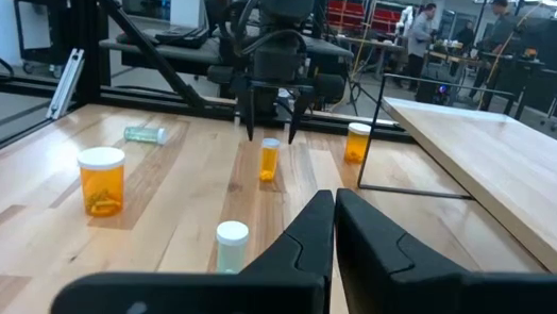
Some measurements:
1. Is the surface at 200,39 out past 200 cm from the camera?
No
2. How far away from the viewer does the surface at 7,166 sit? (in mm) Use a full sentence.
In this image, the depth of the surface at 7,166 is roughly 465 mm.
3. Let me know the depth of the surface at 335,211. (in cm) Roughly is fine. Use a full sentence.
The distance between the lens and the surface at 335,211 is 9 cm.
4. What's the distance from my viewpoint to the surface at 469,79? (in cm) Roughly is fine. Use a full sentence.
The camera is separated from the surface at 469,79 by 439 cm.
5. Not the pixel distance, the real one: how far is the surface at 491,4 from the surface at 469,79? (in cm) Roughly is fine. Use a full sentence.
distance from the surface at 491,4 to the surface at 469,79 is roughly 98 cm
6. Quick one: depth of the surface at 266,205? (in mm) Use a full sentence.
Relative to the camera, the surface at 266,205 sits at a depth of 458 mm.
